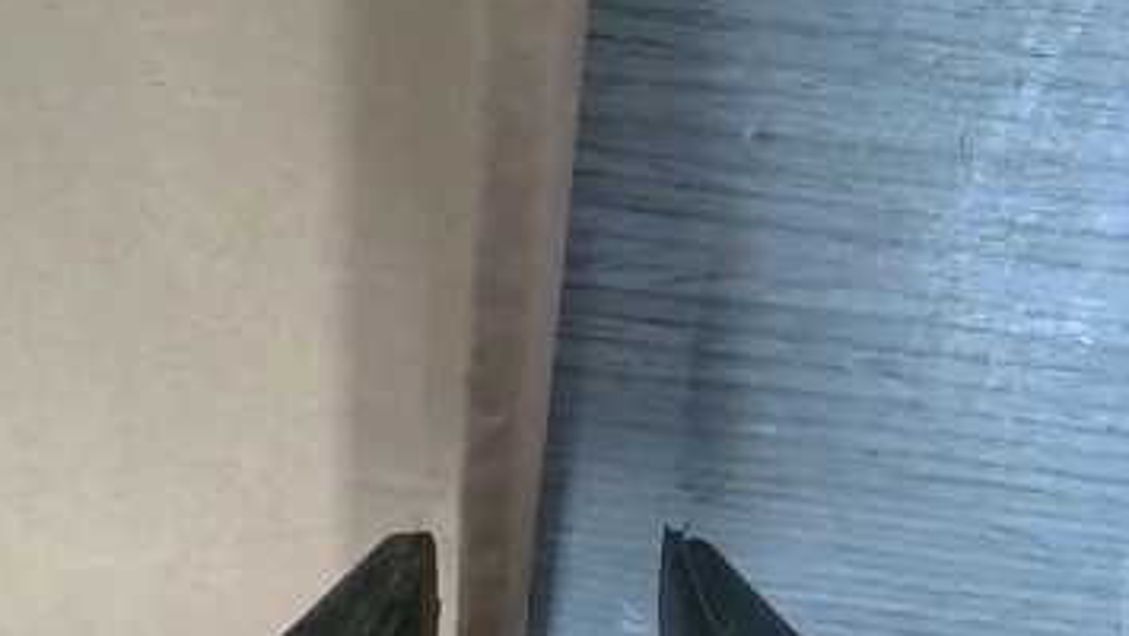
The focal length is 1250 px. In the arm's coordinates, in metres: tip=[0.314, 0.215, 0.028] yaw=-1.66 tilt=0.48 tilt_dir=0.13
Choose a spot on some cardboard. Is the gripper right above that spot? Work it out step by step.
Cardboard: at (74, 17)
Where the gripper would land: (552, 493)
Gap right in the picture: about -0.055 m
Gap up in the picture: about 0.060 m
Picture right, in the arm's axes = (cos(yaw), sin(yaw)) = (cos(-1.66), sin(-1.66)) = (-0.089, -0.996)
Picture up, in the arm's axes = (-sin(yaw), cos(yaw)) = (0.996, -0.089)
Move = gap right * picture right + gap up * picture up = -0.055 * (-0.089, -0.996) + 0.060 * (0.996, -0.089) = (0.065, 0.049) m
Goal = tip + move = (0.314, 0.215) + (0.065, 0.049) = (0.379, 0.264) m
Distance to move = sqrt(0.065^2 + 0.049^2) = 0.081 m
Lined up (within 0.02 m)? 0.081 >= 0.02, so no
